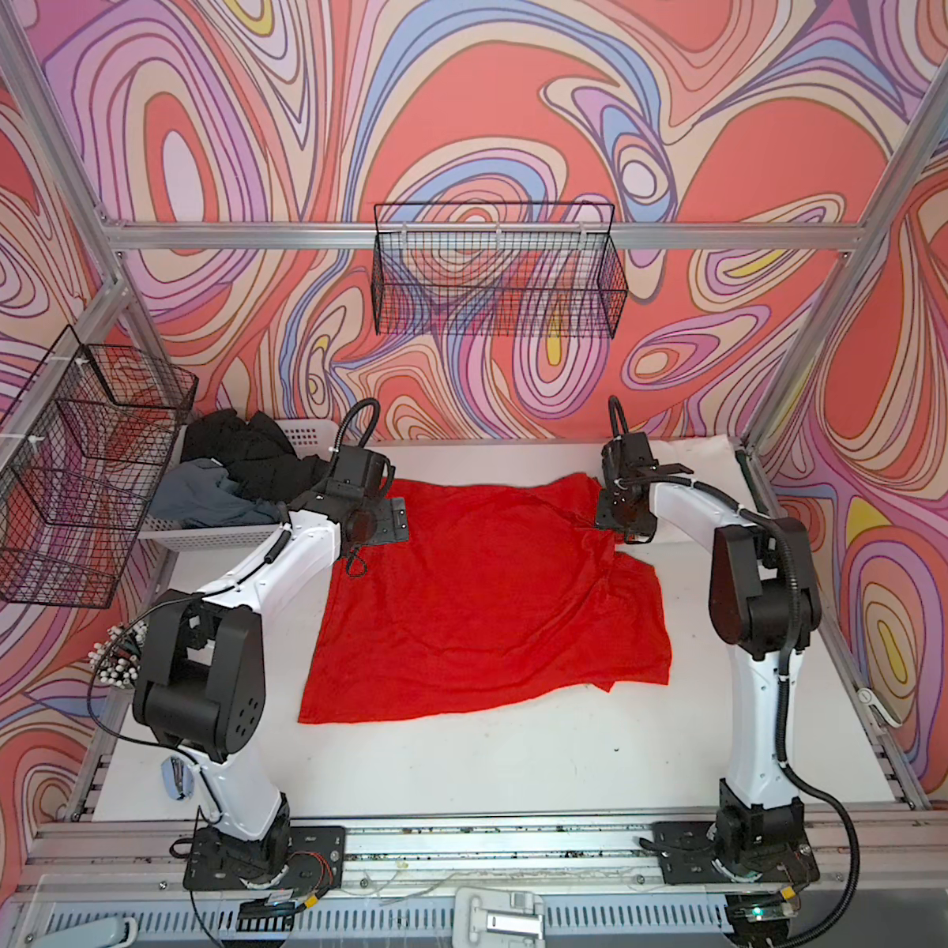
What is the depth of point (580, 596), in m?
0.980
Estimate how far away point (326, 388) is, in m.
1.186
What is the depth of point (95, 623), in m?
0.908
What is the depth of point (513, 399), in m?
1.215
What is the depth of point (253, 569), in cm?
54.8
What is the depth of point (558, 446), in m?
1.272
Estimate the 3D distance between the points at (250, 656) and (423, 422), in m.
0.829
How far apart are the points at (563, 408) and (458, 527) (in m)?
0.365
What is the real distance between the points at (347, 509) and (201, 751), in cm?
28.2
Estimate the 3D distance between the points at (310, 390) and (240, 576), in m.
0.722
